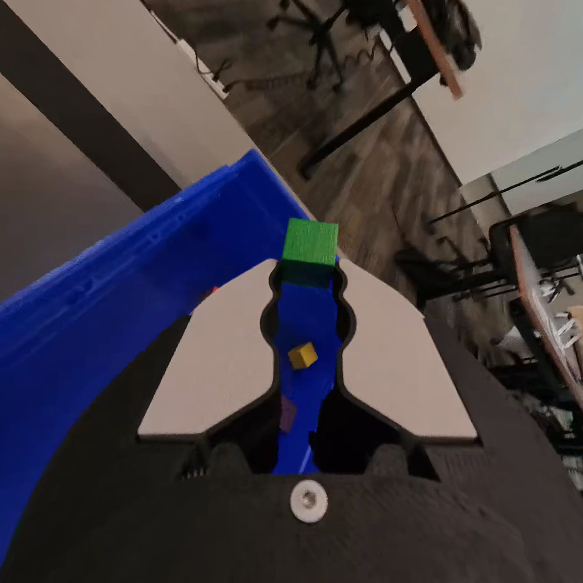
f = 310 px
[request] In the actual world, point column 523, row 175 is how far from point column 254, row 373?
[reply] Best guess: 210.5 inches.
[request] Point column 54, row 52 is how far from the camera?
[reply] Depth: 10.2 inches.
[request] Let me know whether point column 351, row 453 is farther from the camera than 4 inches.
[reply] Yes
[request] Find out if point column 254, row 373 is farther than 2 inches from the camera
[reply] Yes
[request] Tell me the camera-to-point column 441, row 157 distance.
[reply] 159.3 inches.
